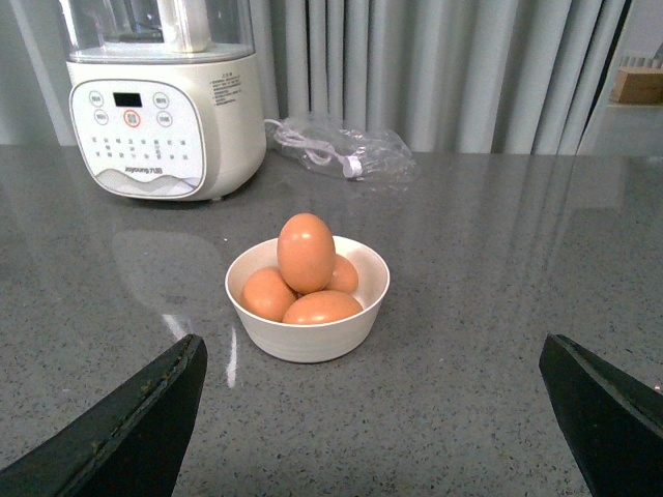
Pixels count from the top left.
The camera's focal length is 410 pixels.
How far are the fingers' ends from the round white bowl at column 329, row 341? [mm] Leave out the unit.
174
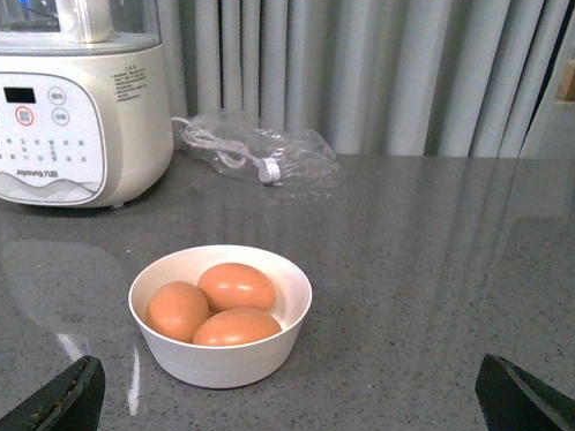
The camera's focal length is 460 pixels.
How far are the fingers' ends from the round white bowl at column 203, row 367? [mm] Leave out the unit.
173
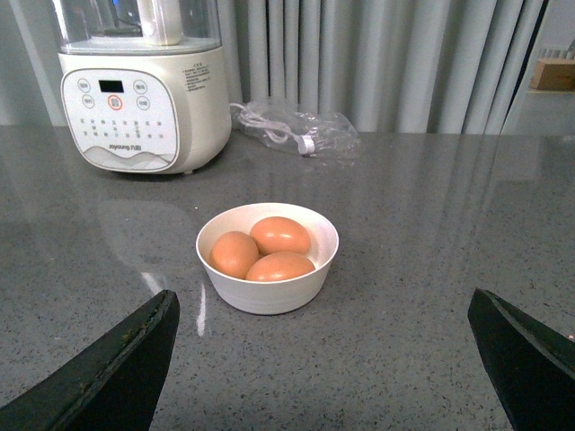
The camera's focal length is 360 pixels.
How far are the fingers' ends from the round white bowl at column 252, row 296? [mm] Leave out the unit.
174
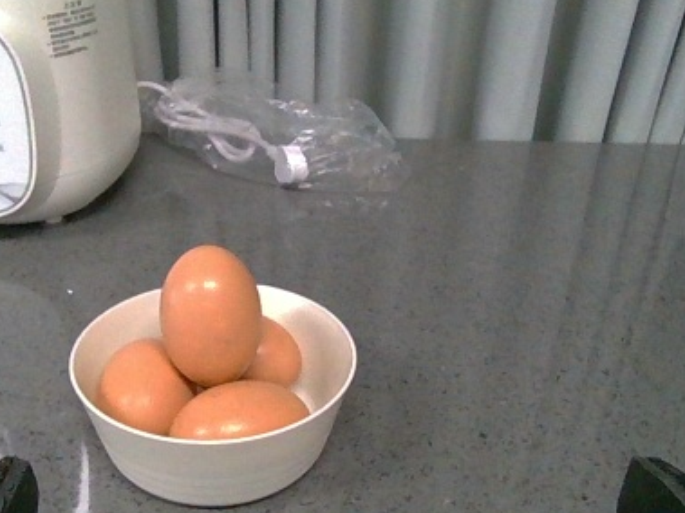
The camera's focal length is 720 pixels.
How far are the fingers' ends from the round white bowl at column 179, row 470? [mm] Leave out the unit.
177
